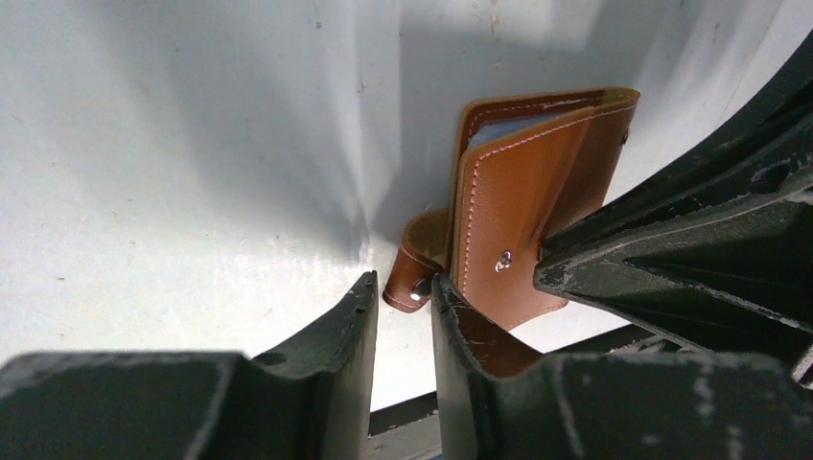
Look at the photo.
Considering only the vertical axis of the image, is the small strap at (422, 249) down or up from the brown leather card holder at (540, 141)?
1: up
2: down
2
Centring the brown leather card holder at (540, 141) horizontally in the frame: does it need to travel right or left?
1: right
2: left
2
Would a finger opening of 3 cm be wide enough for the small strap at (422, 249)?
1: Yes
2: No
1
